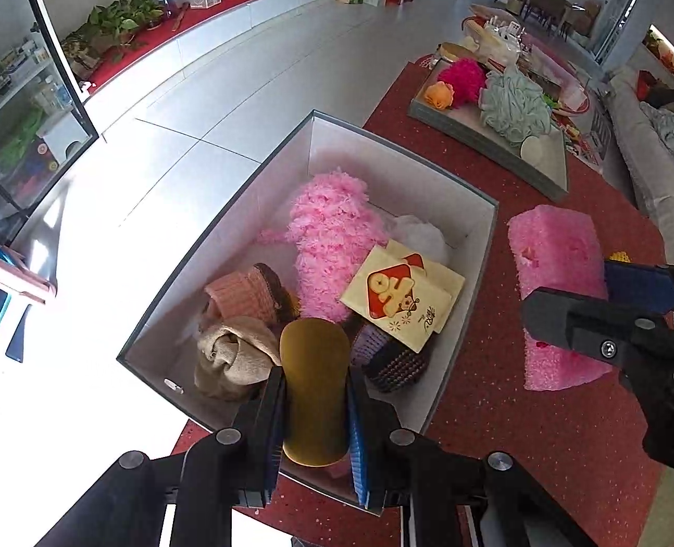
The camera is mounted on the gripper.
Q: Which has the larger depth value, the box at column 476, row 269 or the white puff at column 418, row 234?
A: Of the box at column 476, row 269 and the white puff at column 418, row 234, the one with the larger depth is the white puff.
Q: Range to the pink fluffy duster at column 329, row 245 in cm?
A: The z-distance from the camera to the pink fluffy duster at column 329, row 245 is 26.6 cm.
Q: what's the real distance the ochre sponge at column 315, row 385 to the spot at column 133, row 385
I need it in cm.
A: As the crow flies, the ochre sponge at column 315, row 385 to the spot at column 133, row 385 is 90.0 cm.
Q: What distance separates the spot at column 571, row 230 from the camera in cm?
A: The spot at column 571, row 230 lies at roughly 10.6 cm from the camera.
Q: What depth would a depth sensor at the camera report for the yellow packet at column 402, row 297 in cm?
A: The range from the camera to the yellow packet at column 402, row 297 is 23.5 cm.
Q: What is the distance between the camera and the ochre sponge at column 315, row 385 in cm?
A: From where the picture was taken, the ochre sponge at column 315, row 385 is about 10.1 cm away.
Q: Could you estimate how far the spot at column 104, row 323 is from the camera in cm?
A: The camera's distance to the spot at column 104, row 323 comes out to 78.7 cm.
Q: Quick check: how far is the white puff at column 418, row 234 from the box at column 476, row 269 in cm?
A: The actual distance between the white puff at column 418, row 234 and the box at column 476, row 269 is close to 6.8 cm.
